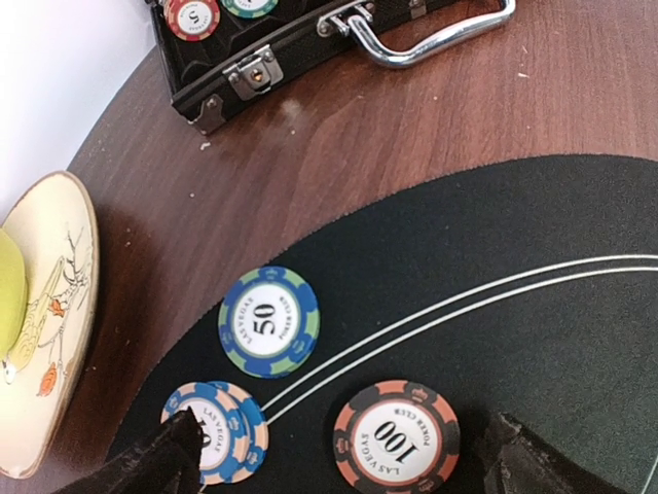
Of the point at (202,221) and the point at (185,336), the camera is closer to the point at (185,336).
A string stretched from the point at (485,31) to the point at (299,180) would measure 137 millimetres.
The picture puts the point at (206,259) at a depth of 149 millimetres.
